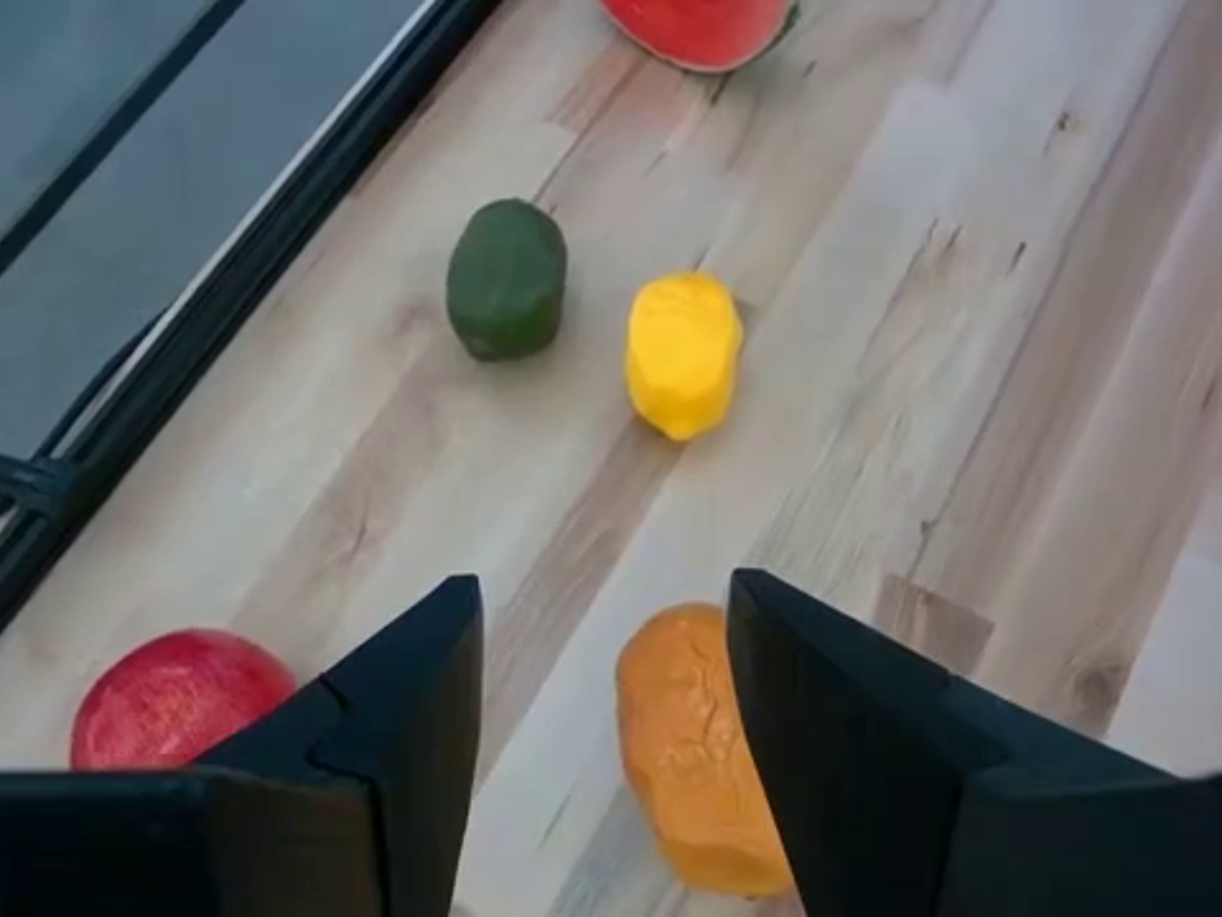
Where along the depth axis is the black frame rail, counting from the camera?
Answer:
0.399 meters
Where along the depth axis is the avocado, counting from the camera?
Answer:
0.347 meters
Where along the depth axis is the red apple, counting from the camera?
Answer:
0.270 meters
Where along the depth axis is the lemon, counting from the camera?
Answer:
0.317 meters
